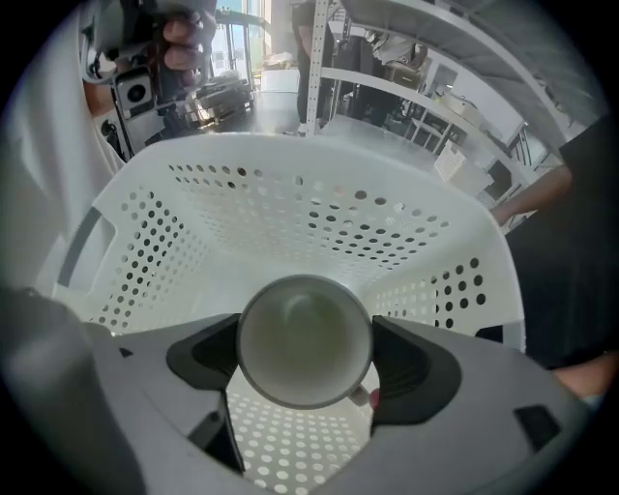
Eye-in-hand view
What's the camera depth reading for the basket at (291, 218)? No need to be exact.
=> approx. 15 centimetres
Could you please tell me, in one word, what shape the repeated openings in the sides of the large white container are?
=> Round
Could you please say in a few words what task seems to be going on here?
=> Moving a cup into or out of a basket
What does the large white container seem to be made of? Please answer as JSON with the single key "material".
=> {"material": "plastic"}
